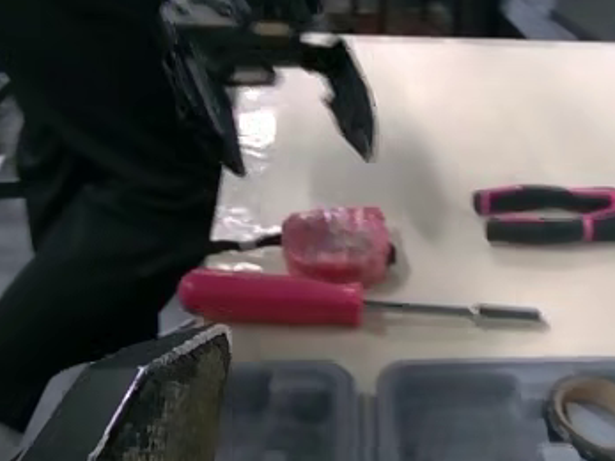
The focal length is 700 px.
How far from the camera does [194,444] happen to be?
8.4 cm

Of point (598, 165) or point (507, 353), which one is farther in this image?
point (598, 165)

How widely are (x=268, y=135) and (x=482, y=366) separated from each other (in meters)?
0.28

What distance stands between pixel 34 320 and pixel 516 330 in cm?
69.6

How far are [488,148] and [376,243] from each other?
17.6 centimetres

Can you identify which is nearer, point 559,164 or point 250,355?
point 250,355

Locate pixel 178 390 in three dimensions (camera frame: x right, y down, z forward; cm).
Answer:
(-1.5, 1.9, 8.1)

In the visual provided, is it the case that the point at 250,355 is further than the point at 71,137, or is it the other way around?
the point at 71,137

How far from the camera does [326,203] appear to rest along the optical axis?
429 millimetres

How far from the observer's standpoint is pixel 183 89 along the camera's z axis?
372 millimetres

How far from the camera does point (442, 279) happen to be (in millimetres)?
361

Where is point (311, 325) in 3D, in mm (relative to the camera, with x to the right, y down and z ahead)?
(2, 45, 332)

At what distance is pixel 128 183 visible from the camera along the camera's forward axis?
0.88 m

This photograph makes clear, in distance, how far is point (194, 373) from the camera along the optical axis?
0.285 feet

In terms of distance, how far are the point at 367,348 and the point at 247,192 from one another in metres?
0.16

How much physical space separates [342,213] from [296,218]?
0.03 m

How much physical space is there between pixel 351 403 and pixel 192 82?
0.589 ft

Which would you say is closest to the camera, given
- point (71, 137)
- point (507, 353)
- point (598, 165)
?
point (507, 353)

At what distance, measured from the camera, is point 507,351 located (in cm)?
31.1

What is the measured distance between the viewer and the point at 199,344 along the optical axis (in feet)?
0.30

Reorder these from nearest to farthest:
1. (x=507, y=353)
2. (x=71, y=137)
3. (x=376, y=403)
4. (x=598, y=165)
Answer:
(x=376, y=403) < (x=507, y=353) < (x=598, y=165) < (x=71, y=137)

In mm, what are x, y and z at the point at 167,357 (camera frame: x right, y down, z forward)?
(-16, 15, 81)

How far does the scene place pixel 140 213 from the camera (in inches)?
35.15
